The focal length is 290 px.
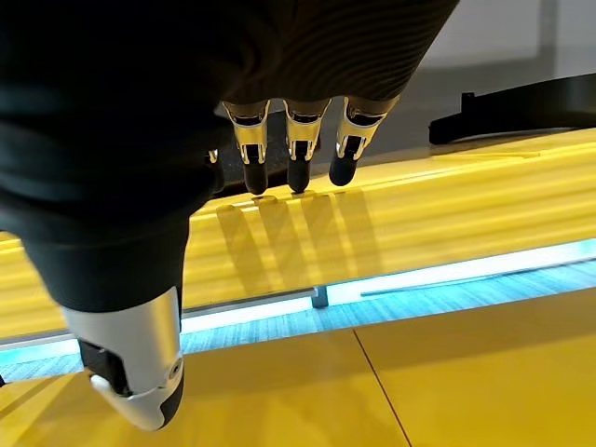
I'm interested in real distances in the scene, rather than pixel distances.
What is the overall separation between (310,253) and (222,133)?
109 millimetres

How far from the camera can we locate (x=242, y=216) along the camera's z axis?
15.6 centimetres

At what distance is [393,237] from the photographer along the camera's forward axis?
6.29 inches

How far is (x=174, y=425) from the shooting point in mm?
474

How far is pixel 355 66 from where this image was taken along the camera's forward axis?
0.075m

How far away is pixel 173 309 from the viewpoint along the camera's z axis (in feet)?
0.250

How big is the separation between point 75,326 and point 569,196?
0.217m

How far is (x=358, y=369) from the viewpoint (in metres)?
0.506

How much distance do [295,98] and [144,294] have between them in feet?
0.221

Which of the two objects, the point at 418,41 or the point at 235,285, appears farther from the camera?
the point at 235,285

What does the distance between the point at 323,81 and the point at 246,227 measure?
0.092 metres

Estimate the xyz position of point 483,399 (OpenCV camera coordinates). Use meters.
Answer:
(0.269, 0.218, 0.397)

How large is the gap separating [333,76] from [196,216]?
102mm

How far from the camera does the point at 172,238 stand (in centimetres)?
6.7

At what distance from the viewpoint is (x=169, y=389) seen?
83 millimetres

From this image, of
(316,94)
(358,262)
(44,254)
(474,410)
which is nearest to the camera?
(44,254)

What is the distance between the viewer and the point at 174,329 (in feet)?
0.258

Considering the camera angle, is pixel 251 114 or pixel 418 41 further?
pixel 251 114

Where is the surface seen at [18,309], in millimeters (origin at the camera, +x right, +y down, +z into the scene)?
(-147, 40, 163)

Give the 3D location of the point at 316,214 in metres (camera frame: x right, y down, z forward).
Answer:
(0.017, -0.012, 0.157)

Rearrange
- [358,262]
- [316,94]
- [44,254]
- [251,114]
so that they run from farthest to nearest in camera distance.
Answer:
[358,262] > [251,114] > [316,94] > [44,254]

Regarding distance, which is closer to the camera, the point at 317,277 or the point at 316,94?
the point at 316,94

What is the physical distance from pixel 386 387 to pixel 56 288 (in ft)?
1.611
